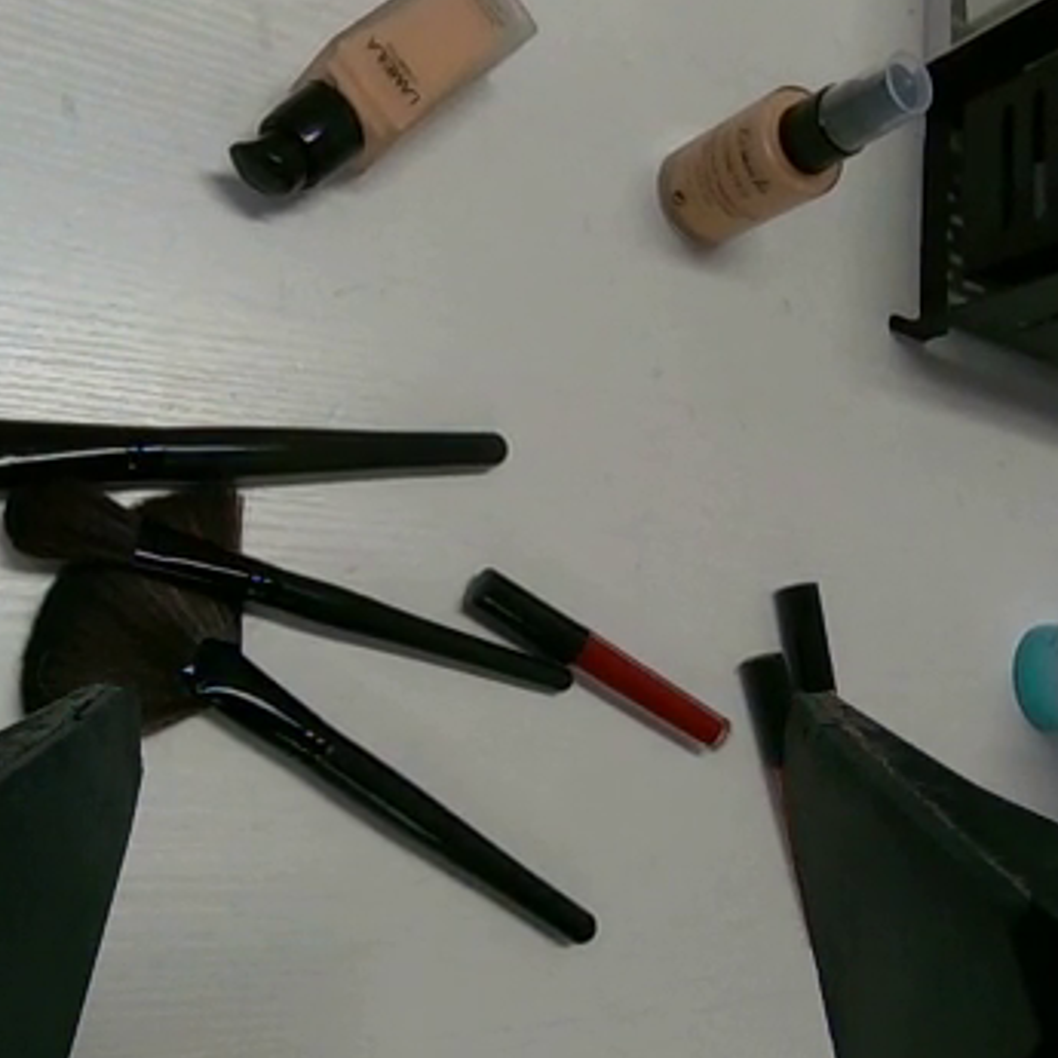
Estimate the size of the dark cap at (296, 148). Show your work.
Physical span ≈ 3.4 cm
Endpoints: (252, 186), (348, 104)
Span in the image = √((348 - 252)² + (186 - 104)²) = 126 px
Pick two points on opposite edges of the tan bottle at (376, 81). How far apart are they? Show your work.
Physical span ≈ 3.1 cm
Endpoints: (339, 34), (413, 128)
Span in the image = √((413 - 339)² + (128 - 34)²) = 120 px
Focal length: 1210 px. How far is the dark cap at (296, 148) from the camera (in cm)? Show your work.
Depth = focal length · physical span / span in the image = 1210 · 3.4 / 126 = 32.7 cm
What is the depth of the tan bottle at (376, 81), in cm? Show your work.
Depth = focal length · physical span / span in the image = 1210 · 3.1 / 120 = 31.3 cm
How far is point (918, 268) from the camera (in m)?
0.486
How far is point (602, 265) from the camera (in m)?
0.402
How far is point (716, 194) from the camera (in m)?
0.397
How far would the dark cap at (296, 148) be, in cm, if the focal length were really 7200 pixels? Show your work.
Depth = focal length · physical span / span in the image = 7200 · 3.4 / 126 = 194.3 cm
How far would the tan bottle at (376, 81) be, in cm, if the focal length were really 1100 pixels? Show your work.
Depth = focal length · physical span / span in the image = 1100 · 3.1 / 120 = 28.4 cm
